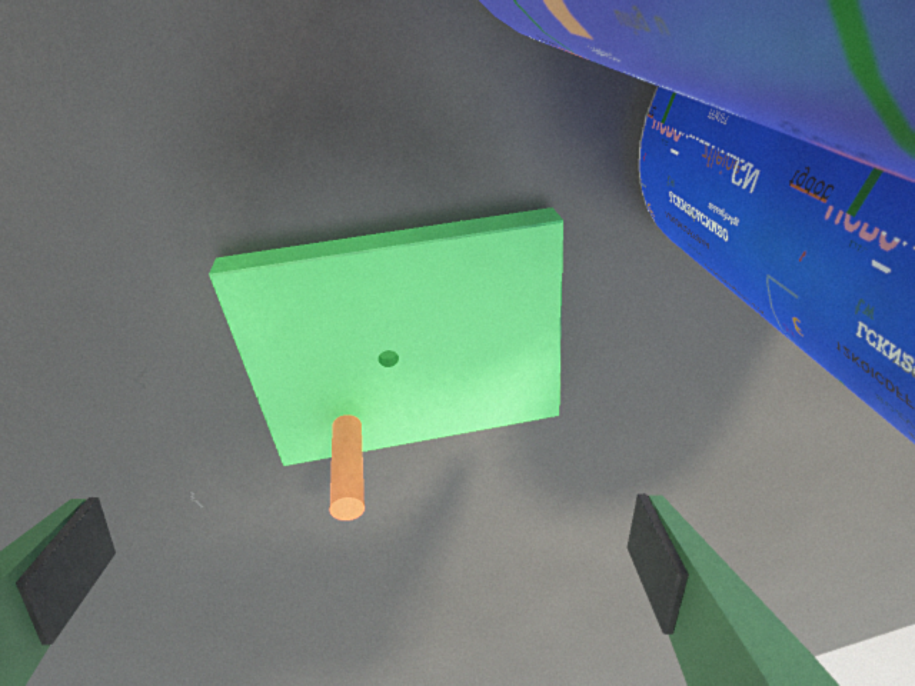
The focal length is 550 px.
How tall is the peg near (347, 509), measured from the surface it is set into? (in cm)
Around 2.9 cm.

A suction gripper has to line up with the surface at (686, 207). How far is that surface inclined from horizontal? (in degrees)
Around 90 deg.

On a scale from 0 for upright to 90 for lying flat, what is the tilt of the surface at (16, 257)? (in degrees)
Around 90 deg.

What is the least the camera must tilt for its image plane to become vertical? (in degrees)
Around 55 deg.

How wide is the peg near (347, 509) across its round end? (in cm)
Around 0.8 cm.

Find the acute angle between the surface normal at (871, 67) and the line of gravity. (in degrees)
Around 90 deg.

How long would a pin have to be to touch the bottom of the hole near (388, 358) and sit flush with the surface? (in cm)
Around 0.4 cm.

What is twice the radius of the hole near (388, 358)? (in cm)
Around 0.5 cm.

